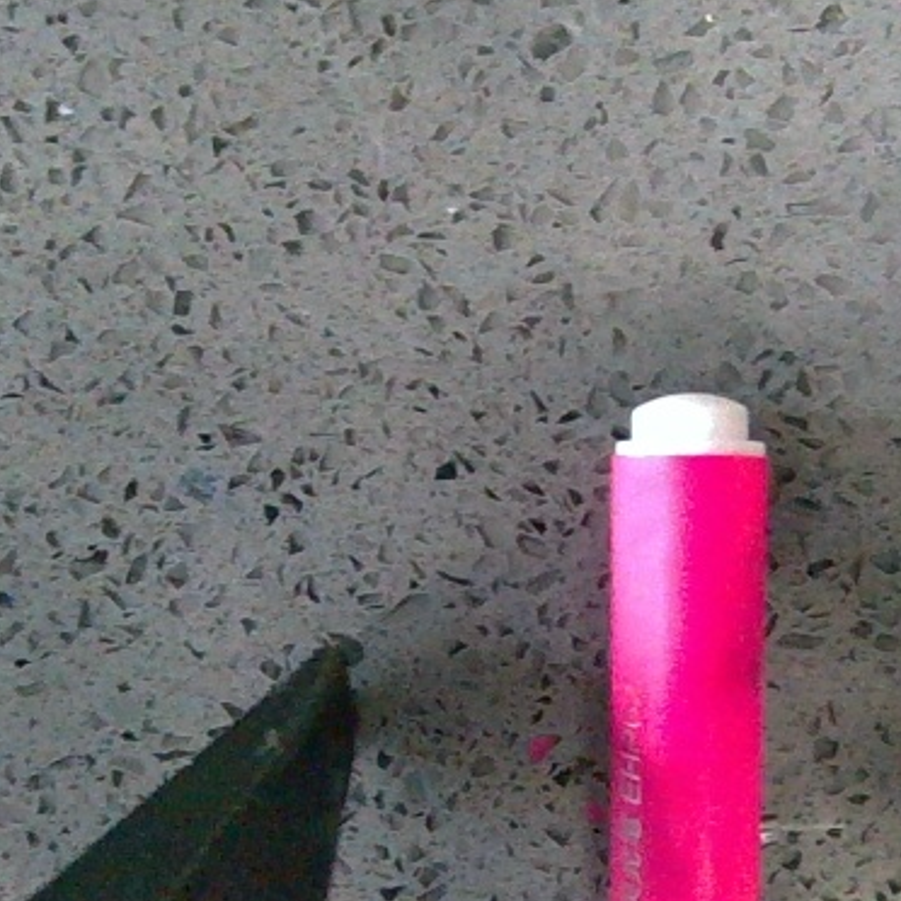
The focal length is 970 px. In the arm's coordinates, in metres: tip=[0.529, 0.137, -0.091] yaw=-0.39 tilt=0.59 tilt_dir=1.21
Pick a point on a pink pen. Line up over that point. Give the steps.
Pink pen: at (686, 492)
Spot straight below the gripper: (648, 683)
Offset right in the picture ≈ 0.003 m
Offset up in the picture ≈ 0.020 m
Picture right, in the arm's axes = (cos(yaw), sin(yaw)) = (cos(-0.39), sin(-0.39)) = (0.925, -0.380)
Picture up, in the arm's axes = (-sin(yaw), cos(yaw)) = (0.380, 0.925)
Move = offset right × picture right + offset up × picture up = 0.003 × (0.925, -0.380) + 0.020 × (0.380, 0.925) = (0.010, 0.017) m
Goal = tip + move = (0.529, 0.137) + (0.010, 0.017) = (0.539, 0.154) m
Length of the move = √(0.010² + 0.017²) = 0.01972 m
Already lined up (within 0.02 m)? 0.01972 < 0.02, so yes
